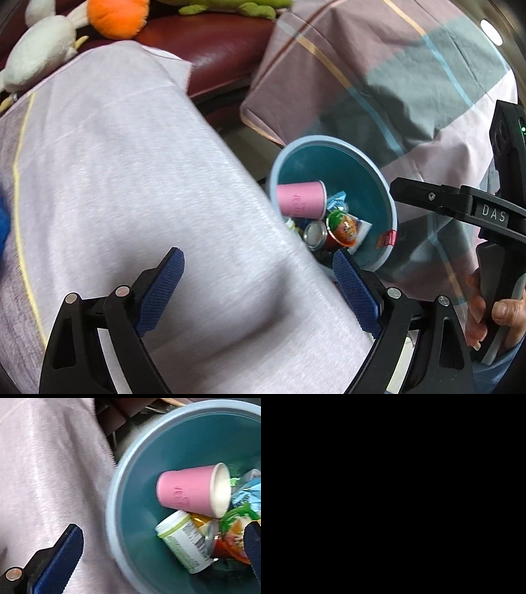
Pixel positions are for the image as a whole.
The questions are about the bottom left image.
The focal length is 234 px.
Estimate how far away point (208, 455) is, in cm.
32.3
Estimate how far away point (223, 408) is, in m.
0.251
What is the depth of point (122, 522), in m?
0.260
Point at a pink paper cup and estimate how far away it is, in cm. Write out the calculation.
Location: (190, 489)
Edge pixels: (190, 468), (198, 514)
Size in pixels = √((198 − 190)² + (514 − 468)²) = 47 px
Physical size ≈ 6.0 cm
Distance = focal length × physical size ÷ size in pixels = 234 × 6.0 ÷ 47 = 29.9 cm
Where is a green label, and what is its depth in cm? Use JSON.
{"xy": [182, 541], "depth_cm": 30.4}
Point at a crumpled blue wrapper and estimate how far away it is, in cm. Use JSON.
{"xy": [259, 492], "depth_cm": 27.3}
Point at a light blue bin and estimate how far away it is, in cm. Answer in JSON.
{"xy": [205, 438], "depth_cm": 29.6}
